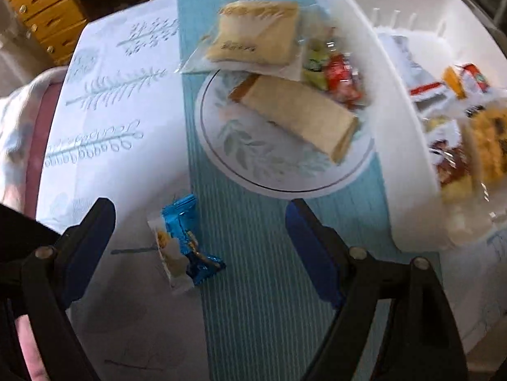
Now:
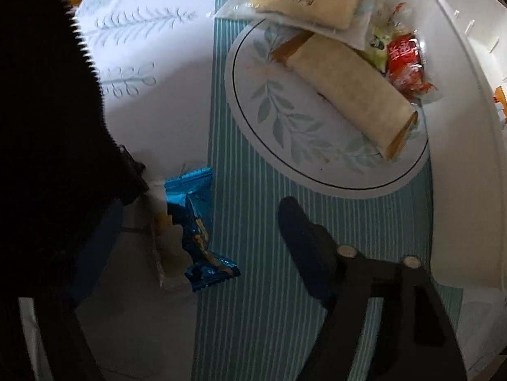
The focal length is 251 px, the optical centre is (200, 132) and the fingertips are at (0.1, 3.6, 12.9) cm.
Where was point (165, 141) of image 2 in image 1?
[158, 180]
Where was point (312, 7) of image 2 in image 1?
[256, 52]
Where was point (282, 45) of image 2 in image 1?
[237, 88]
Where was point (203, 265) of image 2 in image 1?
[198, 264]
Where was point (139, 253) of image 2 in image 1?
[150, 265]
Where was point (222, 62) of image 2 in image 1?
[192, 110]
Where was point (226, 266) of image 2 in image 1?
[214, 262]
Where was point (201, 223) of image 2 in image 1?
[191, 234]
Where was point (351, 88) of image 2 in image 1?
[296, 112]
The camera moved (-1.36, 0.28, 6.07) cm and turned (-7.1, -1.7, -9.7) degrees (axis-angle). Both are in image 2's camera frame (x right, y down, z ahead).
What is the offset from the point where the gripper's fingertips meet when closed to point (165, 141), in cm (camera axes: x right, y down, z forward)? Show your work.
In image 1: (158, 180)
Lens distortion: small
Corrected for the turn = (158, 180) rotated by (7.1, 1.7, 9.7) degrees = (161, 141)
Disparity in x = 161 - 165 = -4 px, too small to triangulate
Estimated depth ≈ 19.2 cm
Right of the camera = (x - centre x) × depth / focal length = (165 - 200) × 19.2 / 251 = -2.7 cm
Down from the camera = (y - centre y) × depth / focal length = (141 - 132) × 19.2 / 251 = 0.7 cm
Offset = (right, down, depth) - fingertips = (-2.7, 0.7, 19.2) - (0.1, 3.6, 12.9) = (-2.8, -2.9, 6.3) cm
Would the fingertips close on that exact spot? no
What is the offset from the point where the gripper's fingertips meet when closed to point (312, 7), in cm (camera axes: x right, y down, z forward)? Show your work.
In image 1: (256, 52)
Lens distortion: too large to triangulate
Estimated depth ≈ 18.1 cm
Right of the camera ≈ 9.6 cm
Down from the camera ≈ -10.7 cm
Offset = (right, down, depth) - fingertips = (9.6, -10.7, 18.1) - (0.1, 3.6, 12.9) = (9.5, -14.3, 5.2) cm
Would the fingertips close on that exact spot? no
